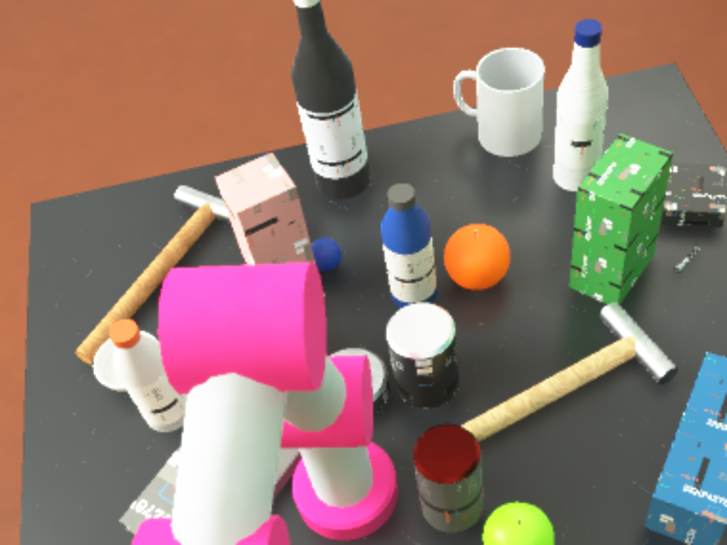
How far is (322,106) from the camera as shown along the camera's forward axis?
1.186 m

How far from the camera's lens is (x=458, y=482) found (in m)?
0.889

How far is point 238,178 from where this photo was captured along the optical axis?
107.6 centimetres

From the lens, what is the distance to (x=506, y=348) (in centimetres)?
111.9

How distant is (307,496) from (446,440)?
0.176 metres

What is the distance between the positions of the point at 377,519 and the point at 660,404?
34.3 centimetres

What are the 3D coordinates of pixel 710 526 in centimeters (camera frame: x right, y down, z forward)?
(33.5, 24.5, 89.2)

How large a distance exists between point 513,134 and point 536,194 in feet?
0.285

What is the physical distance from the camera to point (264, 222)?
3.518 feet

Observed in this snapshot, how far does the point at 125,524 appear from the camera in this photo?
1.011 metres

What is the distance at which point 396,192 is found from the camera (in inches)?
41.73

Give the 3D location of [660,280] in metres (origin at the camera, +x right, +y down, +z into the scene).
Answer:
(0.362, 0.010, 1.155)

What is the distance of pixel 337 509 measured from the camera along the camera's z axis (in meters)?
0.975
